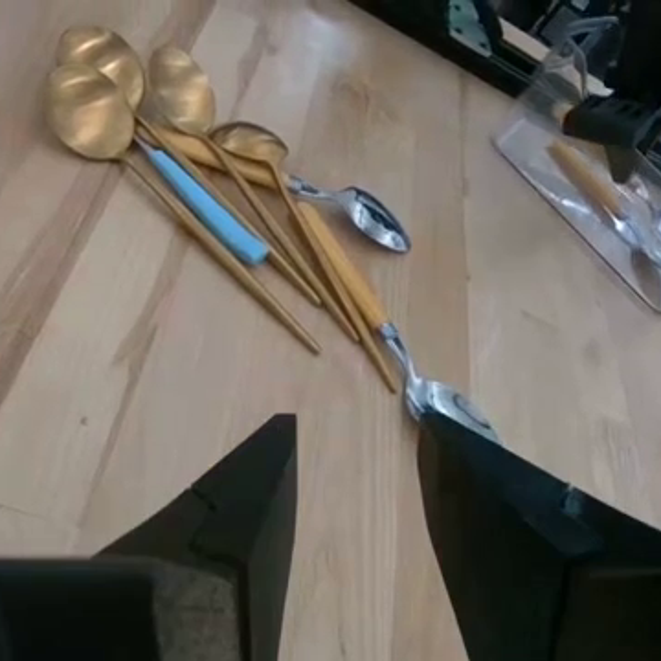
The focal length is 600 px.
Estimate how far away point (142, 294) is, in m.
0.29
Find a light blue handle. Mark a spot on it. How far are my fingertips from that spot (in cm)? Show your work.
Where the fingertips would meet: pixel (358, 433), depth ≈ 10.9 cm
Light blue handle: pixel (248, 248), depth ≈ 32.7 cm
Forward = object depth - fingertip depth = 32.7 - 10.9 = 21.8 cm
Right of the fingertips ≈ -3.9 cm
Down from the fingertips ≈ -6.4 cm
Straight-line distance = sqrt(forward^2 + right^2 + down^2) = sqrt(21.8^2 + (-3.9)^2 + (-6.4)^2) = 23.1 cm
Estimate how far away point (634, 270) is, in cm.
52.5
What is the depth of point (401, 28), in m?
0.59
